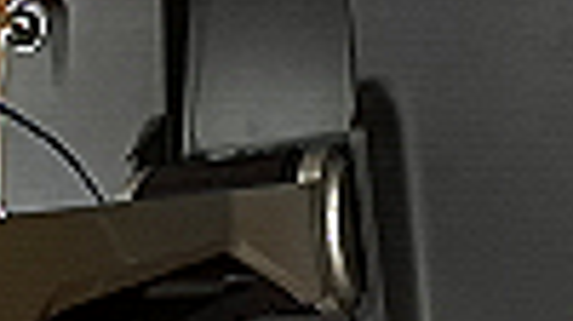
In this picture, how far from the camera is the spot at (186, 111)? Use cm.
The depth is 51.4cm.

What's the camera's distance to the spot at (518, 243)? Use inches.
It's about 13.9in away.

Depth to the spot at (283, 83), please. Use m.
It's roughly 0.475m from the lens.

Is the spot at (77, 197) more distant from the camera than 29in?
Nope.

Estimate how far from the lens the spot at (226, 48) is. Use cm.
51.3cm, roughly.

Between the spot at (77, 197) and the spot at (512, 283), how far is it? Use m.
Looks like 0.405m.

